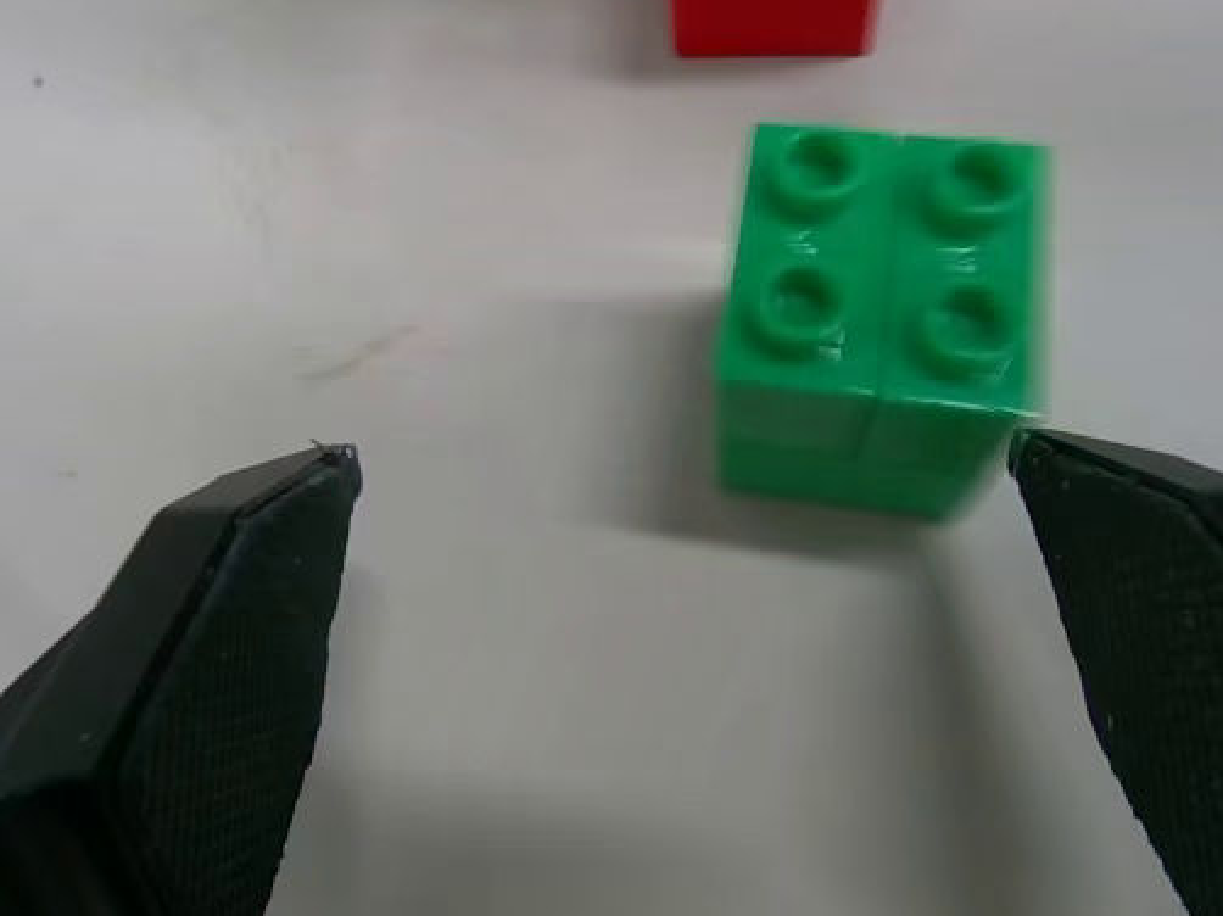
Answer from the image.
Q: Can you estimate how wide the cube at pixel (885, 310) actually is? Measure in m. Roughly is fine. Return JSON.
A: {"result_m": 0.03}
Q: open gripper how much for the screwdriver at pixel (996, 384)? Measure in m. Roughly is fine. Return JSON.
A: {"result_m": null}
